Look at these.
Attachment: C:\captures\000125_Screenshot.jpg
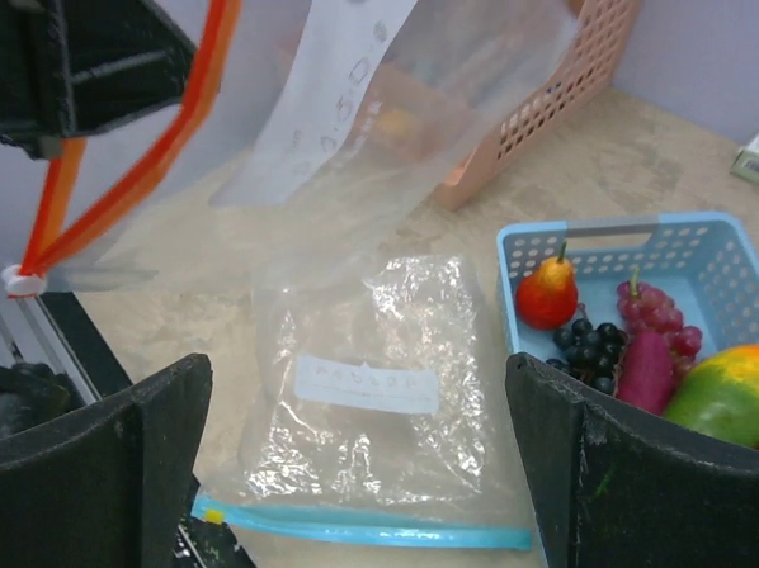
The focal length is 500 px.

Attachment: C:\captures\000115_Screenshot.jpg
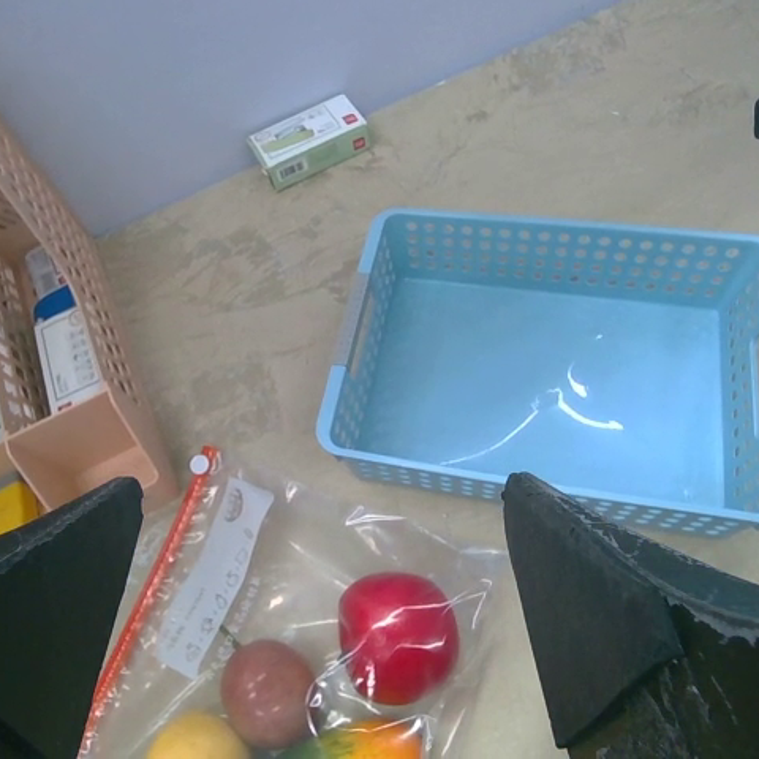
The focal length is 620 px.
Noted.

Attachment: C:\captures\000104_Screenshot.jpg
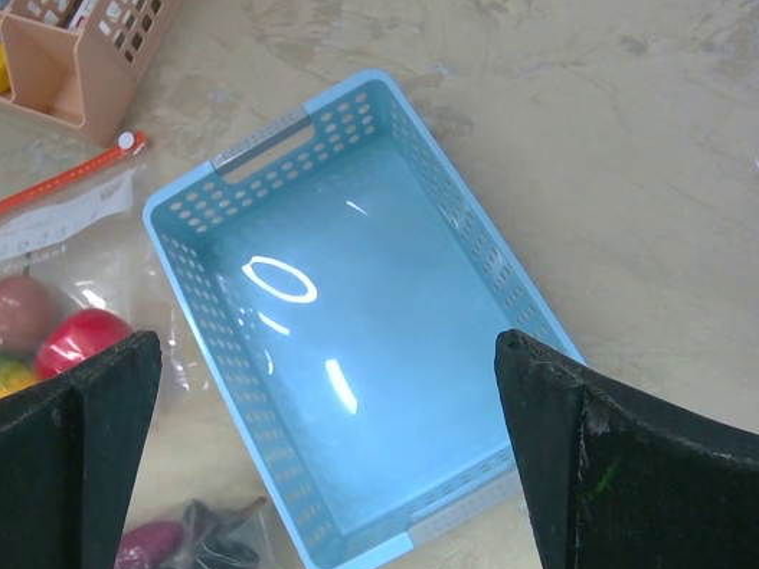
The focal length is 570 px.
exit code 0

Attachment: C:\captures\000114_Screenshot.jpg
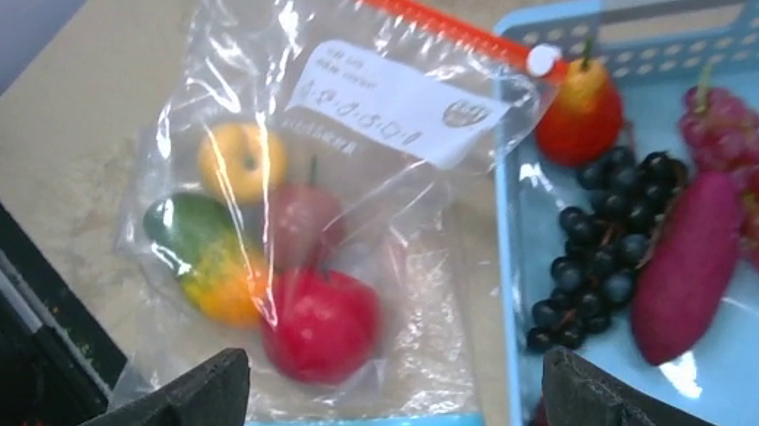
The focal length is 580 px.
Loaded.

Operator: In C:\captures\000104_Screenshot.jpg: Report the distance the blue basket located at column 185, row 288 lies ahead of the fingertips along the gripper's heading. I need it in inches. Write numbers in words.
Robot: seven inches
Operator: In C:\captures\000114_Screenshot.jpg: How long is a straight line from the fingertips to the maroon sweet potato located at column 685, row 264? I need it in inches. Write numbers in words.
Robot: nine inches
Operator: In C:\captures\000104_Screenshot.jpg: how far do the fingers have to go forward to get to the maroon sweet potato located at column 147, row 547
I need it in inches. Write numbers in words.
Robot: one inch
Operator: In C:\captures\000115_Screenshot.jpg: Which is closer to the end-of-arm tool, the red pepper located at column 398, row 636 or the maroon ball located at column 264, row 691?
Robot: the red pepper
